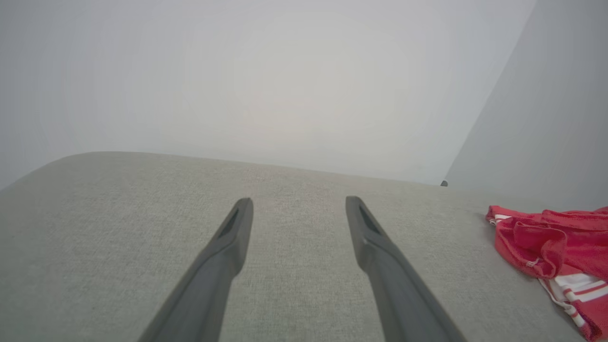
how far behind the spot at (70, 37), depth-wise, is the spot at (496, 62), in centimeters?
=> 9.8cm.
Which of the spot at (453, 245) and the spot at (321, 125) is at the greater distance from the camera?
=> The spot at (321, 125).
From this vantage point, how far off is the spot at (330, 232), in centimeters?
=> 28.1cm.
If you stretched a string from the spot at (70, 37) straight to the spot at (97, 253), how long would it be, in centimeters?
=> 54.3cm.
